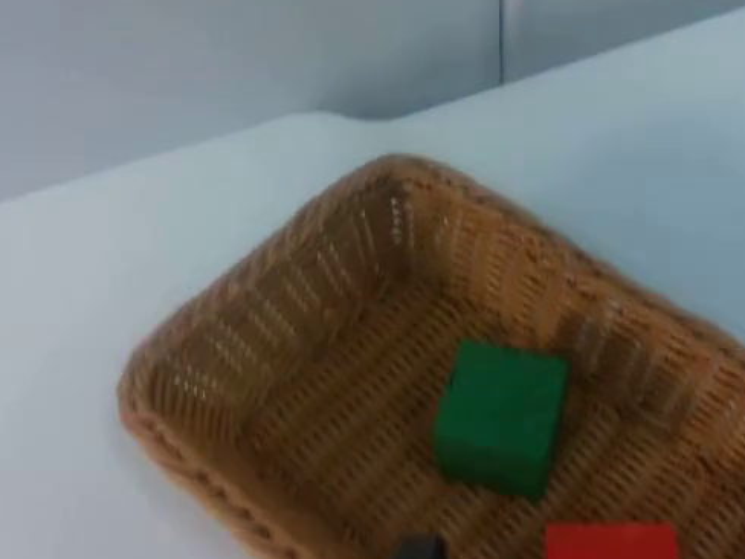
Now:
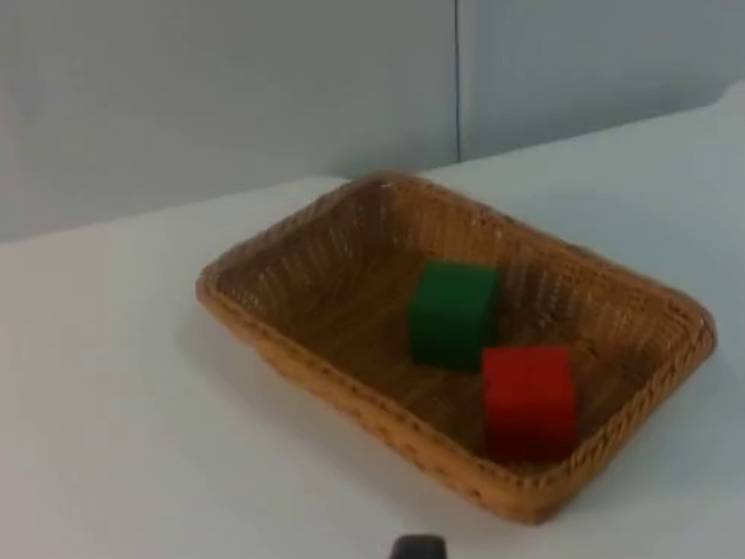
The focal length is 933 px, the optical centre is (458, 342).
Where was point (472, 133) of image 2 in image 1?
[521, 35]
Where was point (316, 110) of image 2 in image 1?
[295, 28]
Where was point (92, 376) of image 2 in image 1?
out of view
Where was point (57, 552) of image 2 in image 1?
out of view
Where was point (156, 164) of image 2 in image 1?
[69, 123]
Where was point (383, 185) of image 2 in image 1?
[395, 180]
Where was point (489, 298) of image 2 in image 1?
[554, 417]
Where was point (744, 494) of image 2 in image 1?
out of view
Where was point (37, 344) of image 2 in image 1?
out of view
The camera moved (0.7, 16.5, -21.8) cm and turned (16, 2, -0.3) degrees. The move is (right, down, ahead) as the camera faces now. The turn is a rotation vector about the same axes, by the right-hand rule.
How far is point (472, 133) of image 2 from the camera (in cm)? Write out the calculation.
Same point in image 1: (521, 35)
Lens distortion: small
Without the rotation = (521, 35) rotated by (-16, -2, 0.3) degrees = (487, 306)
Shift in y = 306 - 133 = 173 px
Pixels from centre = 306 - 342 = -36 px
Depth = (focal length * move down - pixels from centre * move ahead) / shift = (933 * 16.5 - (-36) * (-21.8)) / 173 = (15394.5 - 784.8) / 173 = 14609.7 / 173 = 84.4 cm
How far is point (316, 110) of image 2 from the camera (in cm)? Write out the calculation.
Same point in image 1: (295, 28)
Lens distortion: small
Without the rotation = (295, 28) rotated by (-16, -2, 0.3) degrees = (271, 298)
Shift in y = 298 - 110 = 188 px
Pixels from centre = 298 - 342 = -44 px
Depth = (focal length * move down - pixels from centre * move ahead) / shift = (933 * 16.5 - (-44) * (-21.8)) / 188 = (15394.5 - 959.2) / 188 = 14435.3 / 188 = 76.8 cm
